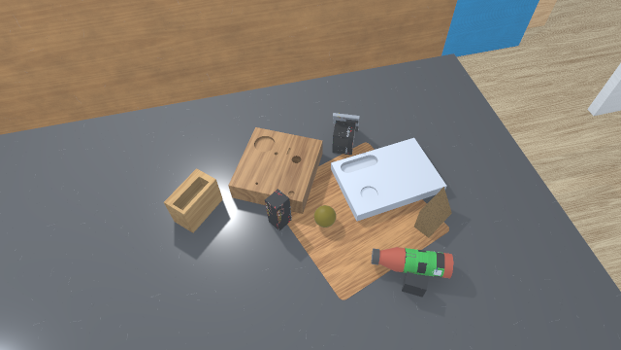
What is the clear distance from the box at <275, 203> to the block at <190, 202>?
11.8 cm
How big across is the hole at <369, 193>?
3.7 cm
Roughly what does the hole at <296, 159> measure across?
2.1 cm
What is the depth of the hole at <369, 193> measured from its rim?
0.4 cm
